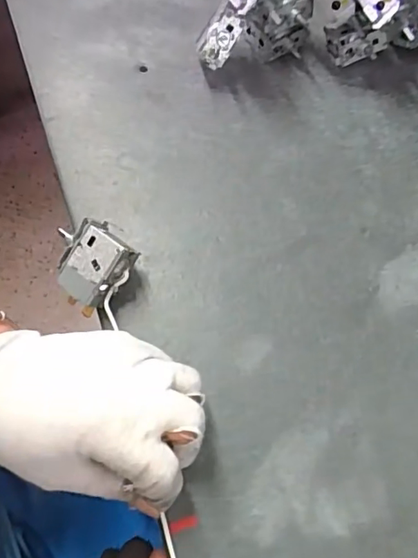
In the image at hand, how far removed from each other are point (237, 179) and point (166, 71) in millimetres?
123

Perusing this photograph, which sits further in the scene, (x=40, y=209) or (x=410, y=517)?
(x=40, y=209)

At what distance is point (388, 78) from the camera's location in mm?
418

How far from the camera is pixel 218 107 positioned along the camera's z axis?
1.333 feet

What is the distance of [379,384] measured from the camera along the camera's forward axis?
32.0 cm

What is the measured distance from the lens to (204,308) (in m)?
0.338

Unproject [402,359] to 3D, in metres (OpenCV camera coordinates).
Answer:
(0.122, 0.051, 0.327)

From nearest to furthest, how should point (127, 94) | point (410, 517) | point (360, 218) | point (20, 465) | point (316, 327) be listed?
point (20, 465)
point (410, 517)
point (316, 327)
point (360, 218)
point (127, 94)

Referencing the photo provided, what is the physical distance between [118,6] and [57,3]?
0.057 metres

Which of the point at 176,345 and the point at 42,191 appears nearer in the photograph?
the point at 176,345

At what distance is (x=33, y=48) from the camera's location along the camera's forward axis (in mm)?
434

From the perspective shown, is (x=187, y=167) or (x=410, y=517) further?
(x=187, y=167)

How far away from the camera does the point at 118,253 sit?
31.5 centimetres

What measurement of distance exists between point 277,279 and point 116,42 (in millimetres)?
255

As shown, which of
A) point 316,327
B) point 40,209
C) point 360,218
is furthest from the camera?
point 40,209

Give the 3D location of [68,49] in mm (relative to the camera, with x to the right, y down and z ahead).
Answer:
(-121, -199, 433)

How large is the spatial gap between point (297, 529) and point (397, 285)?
166mm

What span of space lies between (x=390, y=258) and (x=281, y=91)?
16.3 cm

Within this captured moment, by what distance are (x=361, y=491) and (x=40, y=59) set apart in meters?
0.406

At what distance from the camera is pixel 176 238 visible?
35.9 centimetres

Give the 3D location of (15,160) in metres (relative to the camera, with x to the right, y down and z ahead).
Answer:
(-0.474, -0.291, 1.244)

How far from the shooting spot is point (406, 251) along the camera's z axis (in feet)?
1.173

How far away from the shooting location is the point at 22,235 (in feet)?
3.854
